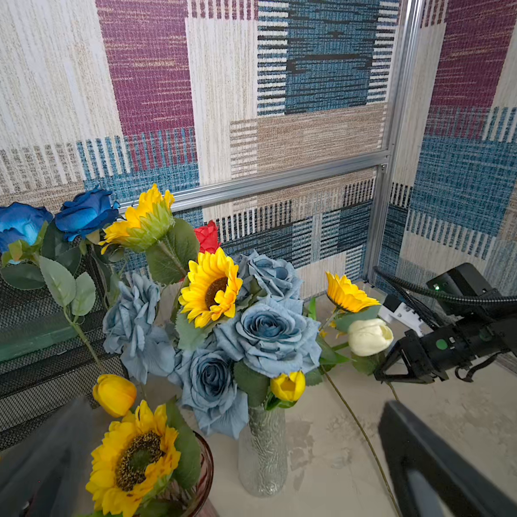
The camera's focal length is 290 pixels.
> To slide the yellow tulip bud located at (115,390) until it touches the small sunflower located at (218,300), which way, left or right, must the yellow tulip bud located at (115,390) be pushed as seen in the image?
right
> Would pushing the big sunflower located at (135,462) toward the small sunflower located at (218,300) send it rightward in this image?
yes
